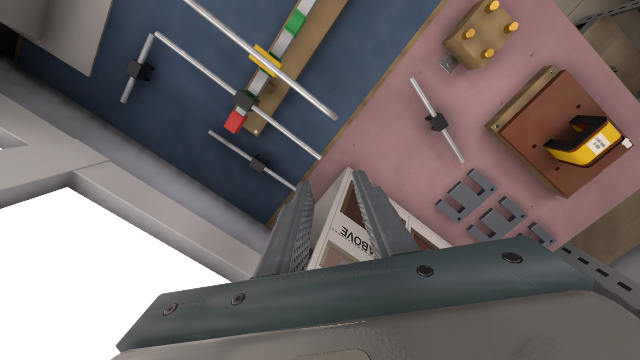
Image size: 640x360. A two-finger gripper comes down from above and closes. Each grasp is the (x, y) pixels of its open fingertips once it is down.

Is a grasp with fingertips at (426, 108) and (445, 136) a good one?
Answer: No

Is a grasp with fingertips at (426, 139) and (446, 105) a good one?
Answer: Yes

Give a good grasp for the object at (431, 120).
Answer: [[423, 128], [444, 113]]

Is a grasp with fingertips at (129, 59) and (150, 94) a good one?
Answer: Yes

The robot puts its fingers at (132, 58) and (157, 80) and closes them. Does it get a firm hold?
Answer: Yes

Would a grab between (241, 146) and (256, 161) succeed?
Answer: No

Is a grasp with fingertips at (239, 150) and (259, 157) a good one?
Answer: No

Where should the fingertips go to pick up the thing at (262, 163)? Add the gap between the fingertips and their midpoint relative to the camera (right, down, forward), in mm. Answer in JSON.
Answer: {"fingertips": [[245, 170], [264, 144]], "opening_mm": 66, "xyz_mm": [-122, -42, 422]}

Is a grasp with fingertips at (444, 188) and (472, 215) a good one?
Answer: Yes

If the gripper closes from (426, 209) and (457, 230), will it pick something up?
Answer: No

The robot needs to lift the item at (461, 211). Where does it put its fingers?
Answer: [[449, 183], [481, 209]]

